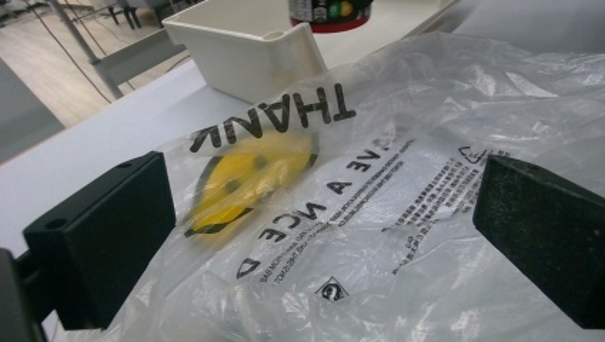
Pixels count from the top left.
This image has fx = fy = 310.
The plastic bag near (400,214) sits 18.6 cm from the camera.
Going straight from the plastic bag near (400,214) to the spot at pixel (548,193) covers 12.8 cm.
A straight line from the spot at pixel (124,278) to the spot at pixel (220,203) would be 12.9 cm long.
